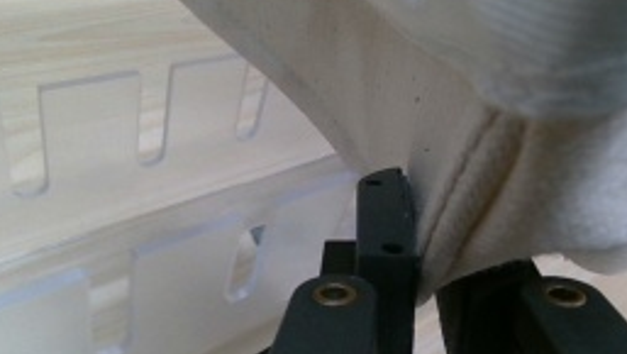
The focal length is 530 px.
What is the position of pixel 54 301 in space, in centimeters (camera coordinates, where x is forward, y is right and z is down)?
(12.1, -5.6, 2.7)

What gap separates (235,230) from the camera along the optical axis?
5.56 inches

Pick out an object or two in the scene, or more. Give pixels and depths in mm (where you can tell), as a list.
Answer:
- cloth [550,108]: 67 mm
- clear plastic strip [50,328]

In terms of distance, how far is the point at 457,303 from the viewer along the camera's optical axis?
84 millimetres

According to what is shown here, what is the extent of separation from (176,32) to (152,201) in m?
0.127

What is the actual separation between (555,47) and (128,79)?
0.141 metres

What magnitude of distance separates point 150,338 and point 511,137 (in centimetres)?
12.4

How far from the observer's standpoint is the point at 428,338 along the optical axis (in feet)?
0.678

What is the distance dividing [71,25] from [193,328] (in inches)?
7.68

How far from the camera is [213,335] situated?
180mm

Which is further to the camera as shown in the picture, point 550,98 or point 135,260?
point 135,260

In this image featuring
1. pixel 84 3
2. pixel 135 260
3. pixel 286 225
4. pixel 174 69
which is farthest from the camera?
pixel 84 3

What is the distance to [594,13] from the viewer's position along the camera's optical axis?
0.061 metres

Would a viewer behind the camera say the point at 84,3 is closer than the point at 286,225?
No

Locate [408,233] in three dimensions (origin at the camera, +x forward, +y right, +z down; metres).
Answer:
(0.088, 0.016, 0.010)

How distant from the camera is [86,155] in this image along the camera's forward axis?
0.186 meters

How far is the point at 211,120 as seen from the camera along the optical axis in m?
0.207

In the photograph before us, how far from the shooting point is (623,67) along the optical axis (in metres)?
0.062
